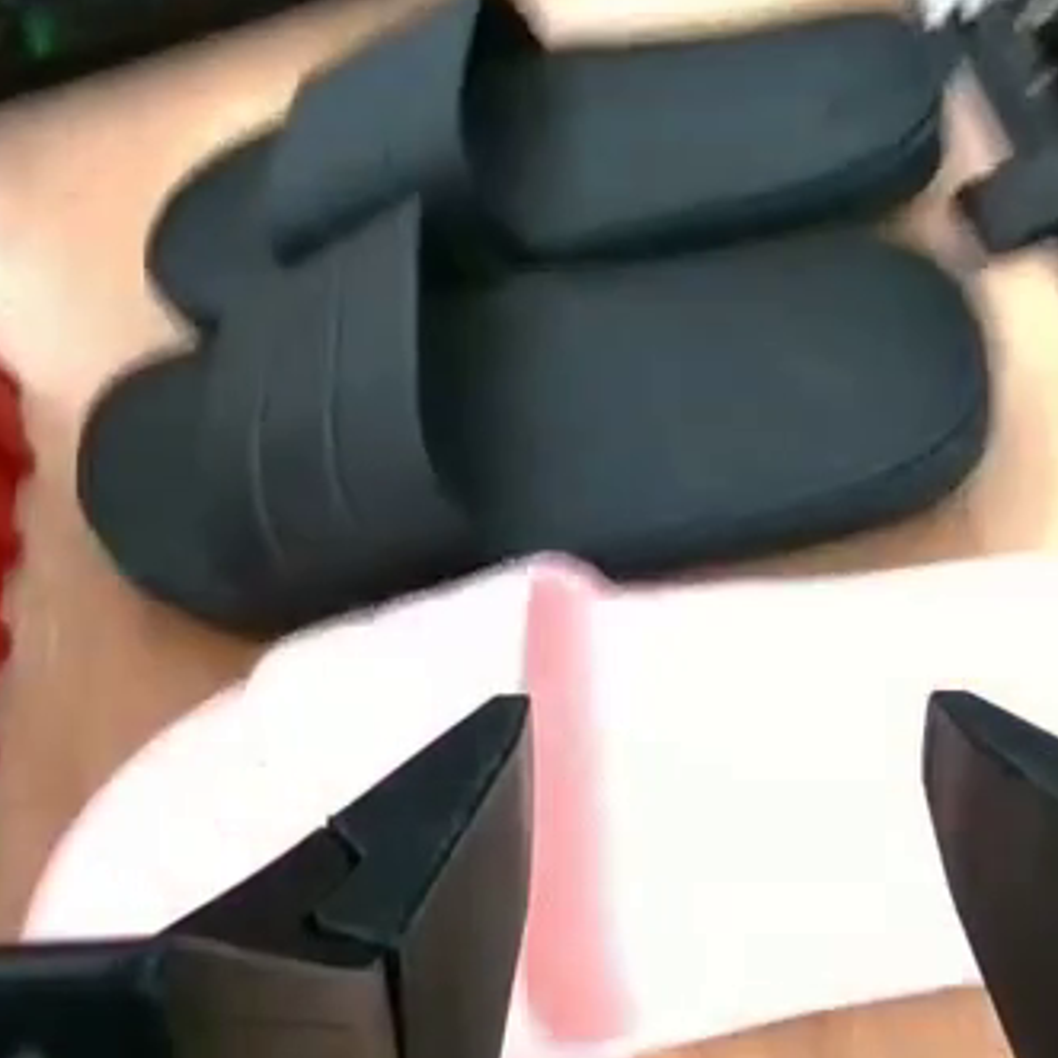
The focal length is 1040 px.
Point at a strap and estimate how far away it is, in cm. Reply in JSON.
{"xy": [314, 461], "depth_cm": 25.2}
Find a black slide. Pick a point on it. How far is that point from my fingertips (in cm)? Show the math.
Where the fingertips would meet: at (734, 730), depth ≈ 11.0 cm
Black slide: at (711, 407), depth ≈ 25.2 cm
Ahead = object depth − fingertip depth = 25.2 − 11.0 = 14.2 cm
Right of the fingertips ≈ 0.8 cm
Down from the fingertips ≈ -5.3 cm
Straight-line distance = √(ahead² + right² + down²) = √(14.2² + 0.8² + (-5.3)²) = 15.2 cm
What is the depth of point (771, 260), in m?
0.27
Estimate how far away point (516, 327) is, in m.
0.28
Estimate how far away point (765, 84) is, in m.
0.29
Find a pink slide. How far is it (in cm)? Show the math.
Position in the image: (739, 893)
Edge pixels: (599, 584), (709, 1037)
Size in the image = √((709 − 599)² + (1037 − 584)²) = 466 px
Real size ≈ 9.3 cm
Depth = focal length × real size / size in the image = 1040 × 9.3 / 466 = 20.8 cm
